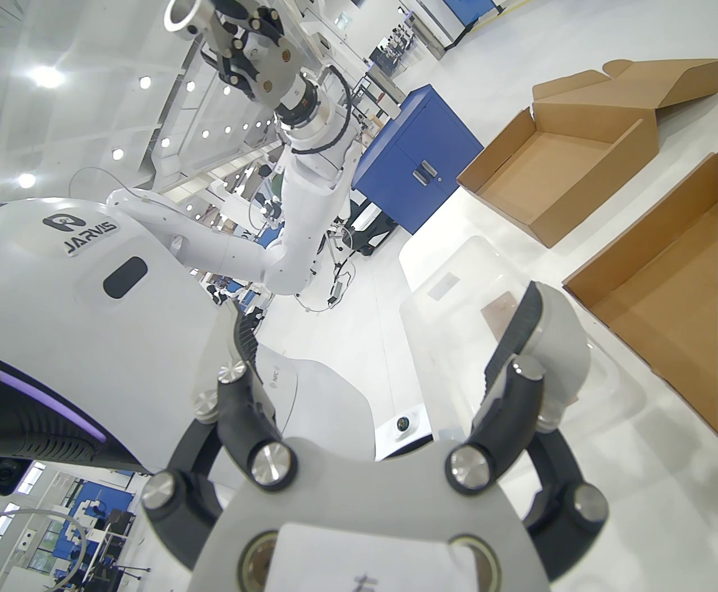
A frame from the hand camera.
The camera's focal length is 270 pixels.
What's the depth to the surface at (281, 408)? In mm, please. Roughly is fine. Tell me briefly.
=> Depth: 350 millimetres.
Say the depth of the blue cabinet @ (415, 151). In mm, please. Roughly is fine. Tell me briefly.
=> Maybe 1450 millimetres.
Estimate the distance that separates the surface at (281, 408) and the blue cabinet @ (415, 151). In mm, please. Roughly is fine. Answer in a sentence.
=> The distance is about 1458 millimetres.
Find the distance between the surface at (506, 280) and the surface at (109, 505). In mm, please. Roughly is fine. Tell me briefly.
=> roughly 4411 millimetres
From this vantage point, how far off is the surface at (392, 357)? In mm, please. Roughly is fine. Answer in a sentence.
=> It's about 1705 millimetres away.
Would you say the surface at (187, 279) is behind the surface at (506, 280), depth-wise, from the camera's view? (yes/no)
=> no
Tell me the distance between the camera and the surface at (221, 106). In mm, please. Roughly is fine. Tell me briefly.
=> About 5241 millimetres.
